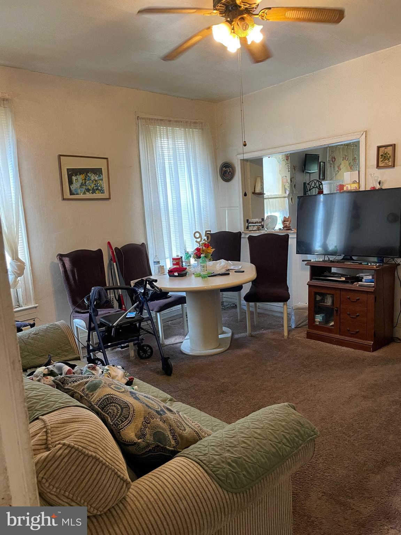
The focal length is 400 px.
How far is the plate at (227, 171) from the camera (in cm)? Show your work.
Endpoints: (226, 161), (226, 182)
True size ≈ 28.5 cm
Size in the image = 182 - 161 = 21 px
Distance = focal length × true size / size in the image = 400 × 28.5 / 21 = 542.9 cm
